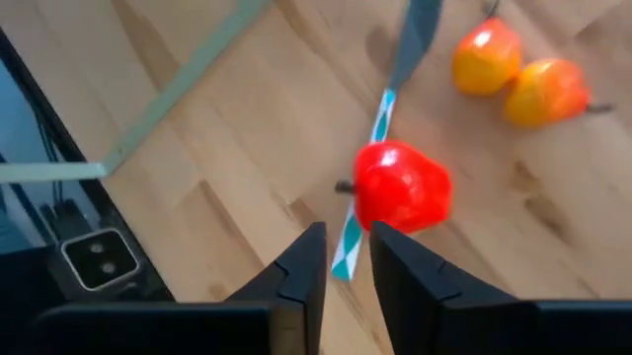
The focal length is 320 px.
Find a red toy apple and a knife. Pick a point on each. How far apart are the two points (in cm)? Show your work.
Red toy apple: pixel (400, 187), depth ≈ 17.1 cm
Knife: pixel (416, 35), depth ≈ 18.2 cm
Gap in the image plane ≈ 8.8 cm
Depth gap = 18.2 − 17.1 = 1.1 cm
Distance = √(gap in the image plane² + depth gap²) = √(8.8² + 1.1²) = 8.9 cm
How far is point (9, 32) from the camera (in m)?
0.304
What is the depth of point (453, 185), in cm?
18.5
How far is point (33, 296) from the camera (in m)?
0.217
